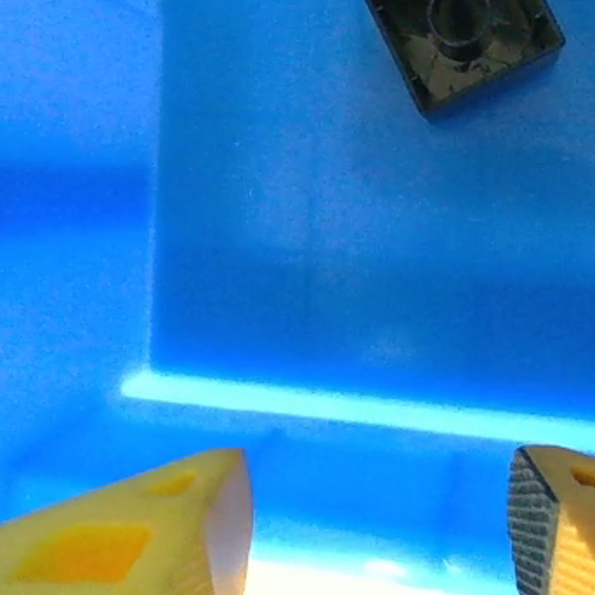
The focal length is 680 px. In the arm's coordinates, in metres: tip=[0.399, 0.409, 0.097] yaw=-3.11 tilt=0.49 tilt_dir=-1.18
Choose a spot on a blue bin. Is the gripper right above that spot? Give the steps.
Blue bin: at (148, 215)
Spot straight below the gripper: (435, 371)
Error right in the picture ≈ -0.073 m
Error up in the picture ≈ 0.039 m
Picture right, in the arm's axes = (cos(yaw), sin(yaw)) = (cos(-3.11), sin(-3.11)) = (-1.000, -0.032)
Picture up, in the arm's axes = (-sin(yaw), cos(yaw)) = (0.032, -1.000)
Move = error right × picture right + error up × picture up = -0.073 × (-1.000, -0.032) + 0.039 × (0.032, -1.000) = (0.074, -0.037) m
Target = tip + move = (0.399, 0.409) + (0.074, -0.037) = (0.473, 0.372) m
Length of the move = √(0.074² + (-0.037)²) = 0.083 m
Lined up (within 0.02 m)? 0.083 ≥ 0.02, so no
